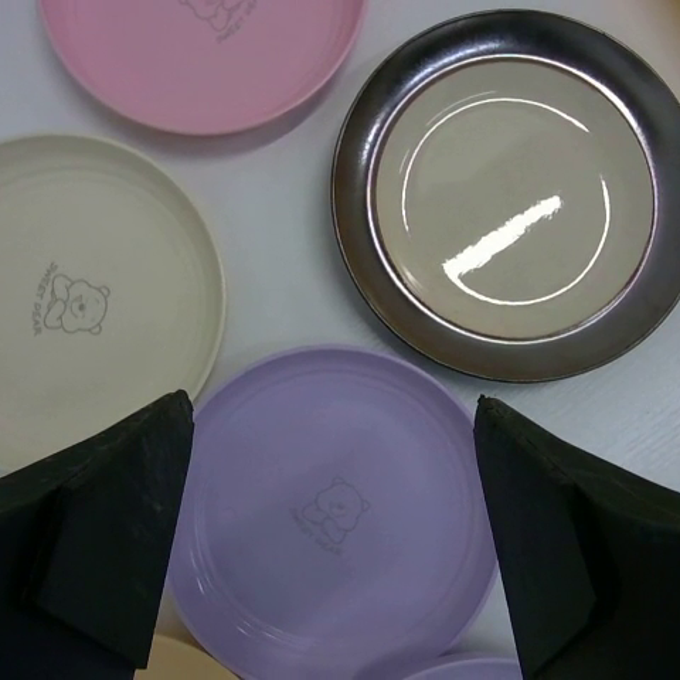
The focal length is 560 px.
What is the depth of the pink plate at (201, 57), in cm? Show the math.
True span: about 16.1 cm
Edge pixels: (67, 68), (337, 68)
Apparent span = 337 - 67 = 270 px
Depth = focal length * true span / apparent span = 560 * 16.1 / 270 = 33.4 cm
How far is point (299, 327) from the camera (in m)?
0.342
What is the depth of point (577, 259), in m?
0.346
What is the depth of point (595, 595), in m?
0.075
